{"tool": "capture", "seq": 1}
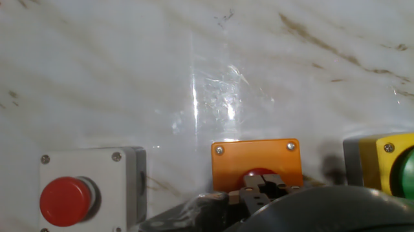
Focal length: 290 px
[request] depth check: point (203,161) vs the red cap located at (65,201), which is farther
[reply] point (203,161)
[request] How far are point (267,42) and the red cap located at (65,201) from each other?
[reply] about 9.3 inches
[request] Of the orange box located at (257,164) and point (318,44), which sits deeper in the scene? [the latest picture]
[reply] point (318,44)
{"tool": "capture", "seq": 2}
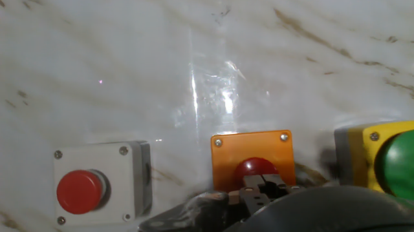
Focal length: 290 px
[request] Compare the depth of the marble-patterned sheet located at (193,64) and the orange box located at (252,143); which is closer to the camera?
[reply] the orange box
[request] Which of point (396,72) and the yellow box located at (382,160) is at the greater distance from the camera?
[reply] point (396,72)
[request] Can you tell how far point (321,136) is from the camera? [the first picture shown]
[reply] about 11.9 inches
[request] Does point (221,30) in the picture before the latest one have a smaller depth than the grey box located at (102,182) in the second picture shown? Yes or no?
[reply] no
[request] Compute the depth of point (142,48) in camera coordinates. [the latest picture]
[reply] about 12.8 inches
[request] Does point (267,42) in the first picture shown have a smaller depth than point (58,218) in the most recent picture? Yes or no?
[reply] no
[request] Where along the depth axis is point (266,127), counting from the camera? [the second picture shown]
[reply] about 12.7 inches
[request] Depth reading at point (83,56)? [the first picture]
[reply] about 12.3 inches
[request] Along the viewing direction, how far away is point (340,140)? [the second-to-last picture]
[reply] about 11.8 inches
